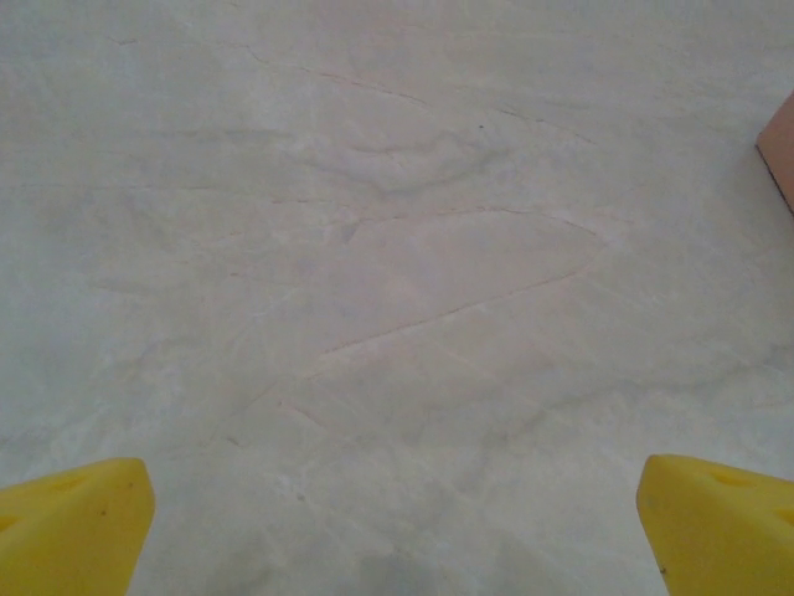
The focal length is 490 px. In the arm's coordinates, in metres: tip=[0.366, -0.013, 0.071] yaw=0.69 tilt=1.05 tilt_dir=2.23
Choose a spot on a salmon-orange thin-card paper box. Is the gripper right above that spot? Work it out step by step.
Salmon-orange thin-card paper box: pixel (778, 149)
Where the gripper would land: (385, 530)
Error right in the picture ≈ 0.173 m
Error up in the picture ≈ 0.148 m
Picture right, in the arm's axes = (cos(yaw), sin(yaw)) = (cos(0.69), sin(0.69)) = (0.771, 0.637)
Picture up, in the arm's axes = (-sin(yaw), cos(yaw)) = (-0.637, 0.771)
Move = error right × picture right + error up × picture up = 0.173 × (0.771, 0.637) + 0.148 × (-0.637, 0.771) = (0.039, 0.224) m
Goal = tip + move = (0.366, -0.013) + (0.039, 0.224) = (0.405, 0.211) m
Distance to move = √(0.039² + 0.224²) = 0.227 m
Lined up (within 0.02 m)? 0.227 ≥ 0.02, so no
